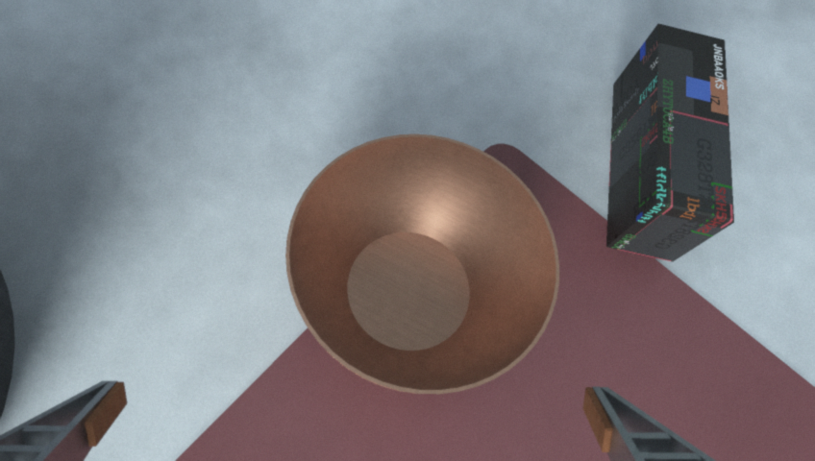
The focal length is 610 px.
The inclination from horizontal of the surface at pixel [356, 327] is 49°.
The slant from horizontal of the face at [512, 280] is 60°.
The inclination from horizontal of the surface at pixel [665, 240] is 90°.
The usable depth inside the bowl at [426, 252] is 0.039 m.
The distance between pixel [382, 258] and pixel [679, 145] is 0.123 m.
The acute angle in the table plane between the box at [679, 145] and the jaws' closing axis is 80°.
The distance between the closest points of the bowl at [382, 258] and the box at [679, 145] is 0.045 m.
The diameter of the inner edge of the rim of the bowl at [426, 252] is 0.088 m.
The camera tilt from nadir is 25°.
